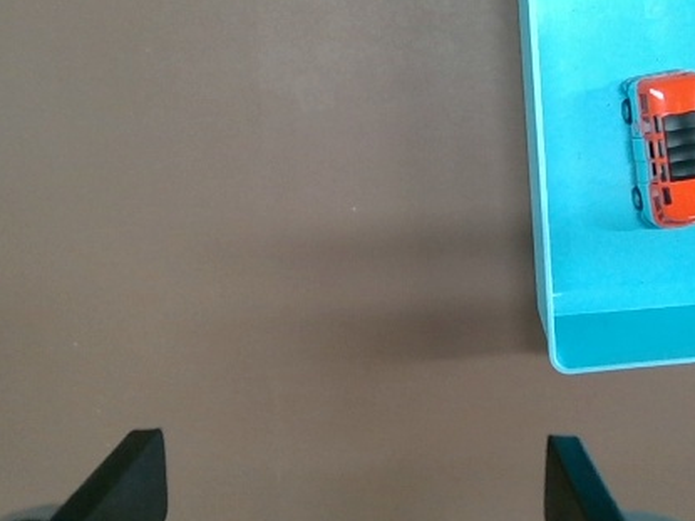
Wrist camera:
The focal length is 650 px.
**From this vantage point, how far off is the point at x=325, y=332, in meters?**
Estimated at 0.581 m.

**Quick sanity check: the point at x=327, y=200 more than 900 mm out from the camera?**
no

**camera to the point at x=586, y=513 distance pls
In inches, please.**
Maybe 4.5 in.

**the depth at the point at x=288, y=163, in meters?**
The camera is 0.551 m from the point at x=288, y=163.

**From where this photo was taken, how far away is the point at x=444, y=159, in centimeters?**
53.6 cm or so.

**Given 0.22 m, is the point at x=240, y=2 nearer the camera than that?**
no

